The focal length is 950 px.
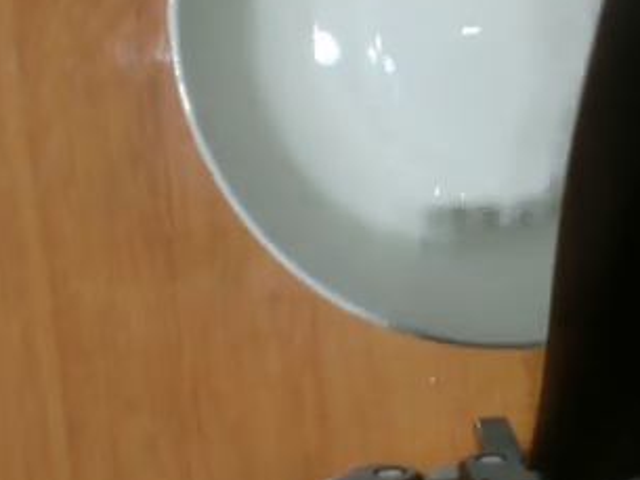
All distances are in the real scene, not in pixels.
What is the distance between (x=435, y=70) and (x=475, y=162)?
36 millimetres

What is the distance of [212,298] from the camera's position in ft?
1.204

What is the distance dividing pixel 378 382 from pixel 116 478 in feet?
0.367

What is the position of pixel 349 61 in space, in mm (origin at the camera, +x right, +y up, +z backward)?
(10, 62, -330)

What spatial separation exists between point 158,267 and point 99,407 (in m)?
0.062

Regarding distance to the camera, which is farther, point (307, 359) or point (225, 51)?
point (307, 359)

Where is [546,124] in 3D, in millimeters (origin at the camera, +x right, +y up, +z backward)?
(80, 41, -331)

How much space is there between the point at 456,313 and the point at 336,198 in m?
0.060

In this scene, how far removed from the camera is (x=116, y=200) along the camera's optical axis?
36.2 cm

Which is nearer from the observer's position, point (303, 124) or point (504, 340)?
point (504, 340)

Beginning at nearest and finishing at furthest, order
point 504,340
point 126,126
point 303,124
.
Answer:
point 504,340, point 303,124, point 126,126

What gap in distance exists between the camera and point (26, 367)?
0.380 m

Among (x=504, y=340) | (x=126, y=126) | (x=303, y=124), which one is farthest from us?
(x=126, y=126)

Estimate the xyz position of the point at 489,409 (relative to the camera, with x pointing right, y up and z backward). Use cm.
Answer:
(6.6, -6.6, -36.7)

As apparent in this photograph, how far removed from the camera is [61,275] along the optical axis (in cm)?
37.0

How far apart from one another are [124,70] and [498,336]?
0.170 meters

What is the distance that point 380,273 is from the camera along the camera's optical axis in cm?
29.7

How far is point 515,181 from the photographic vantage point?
336 millimetres

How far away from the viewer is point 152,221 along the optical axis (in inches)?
14.27

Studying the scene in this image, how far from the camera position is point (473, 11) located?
325mm

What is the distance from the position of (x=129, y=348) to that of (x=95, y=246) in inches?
1.65

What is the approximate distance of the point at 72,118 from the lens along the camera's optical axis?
1.169ft

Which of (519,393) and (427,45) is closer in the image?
(427,45)
